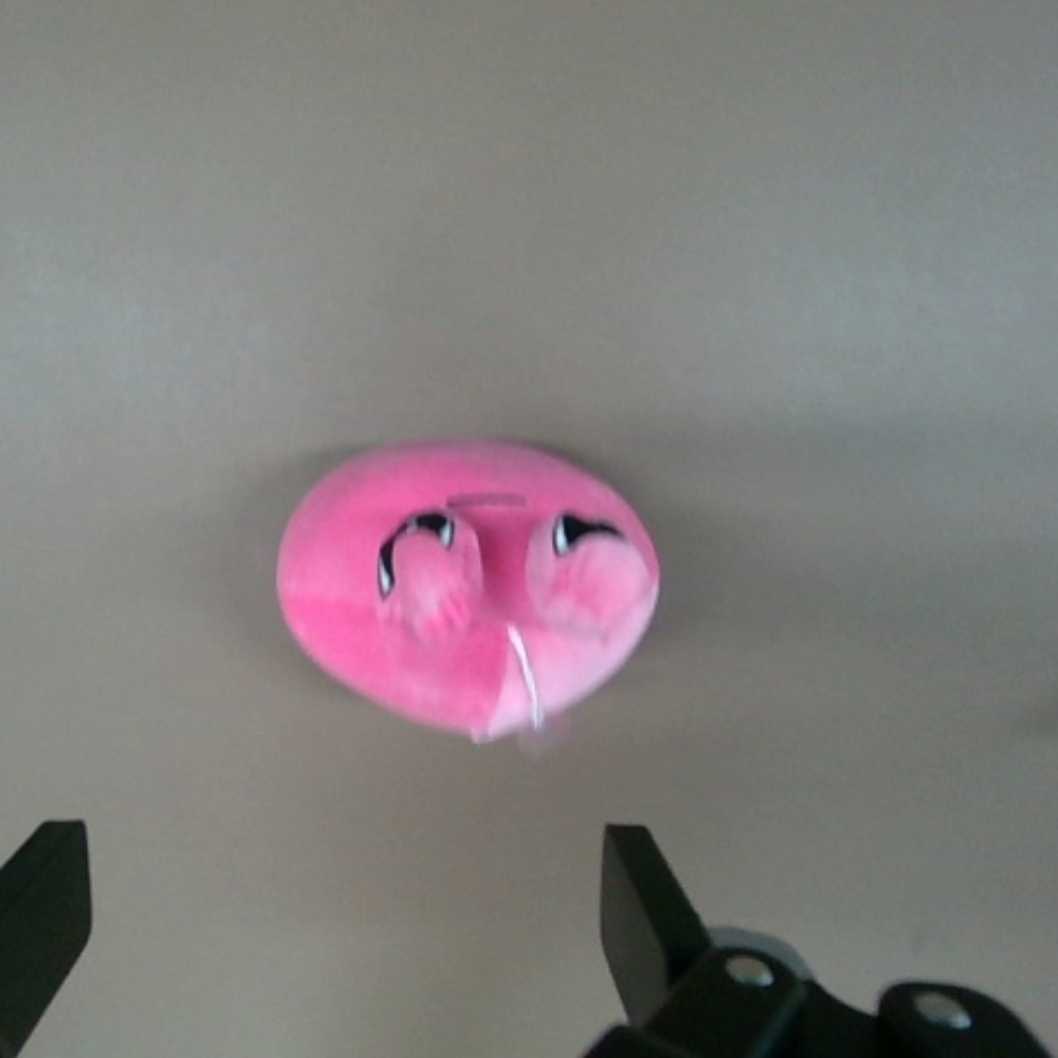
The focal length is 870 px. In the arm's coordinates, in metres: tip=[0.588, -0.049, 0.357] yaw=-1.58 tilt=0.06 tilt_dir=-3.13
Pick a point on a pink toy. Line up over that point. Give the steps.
Pink toy: pixel (466, 589)
Where the gripper would land: (375, 618)
Gap right in the picture ~ 0.036 m
Gap up in the picture ~ 0.018 m
Picture right, in the arm's axes = (cos(yaw), sin(yaw)) = (cos(-1.58), sin(-1.58)) = (-0.009, -1.000)
Picture up, in the arm's axes = (-sin(yaw), cos(yaw)) = (1.000, -0.009)
Move = gap right * picture right + gap up * picture up = 0.036 * (-0.009, -1.000) + 0.018 * (1.000, -0.009) = (0.018, -0.036) m
Goal = tip + move = (0.588, -0.049) + (0.018, -0.036) = (0.606, -0.085) m
Length of the move = sqrt(0.018**2 + (-0.036)**2) = 0.040 m
Lined up before moving (within 0.02 m)? 0.040 >= 0.02, so no
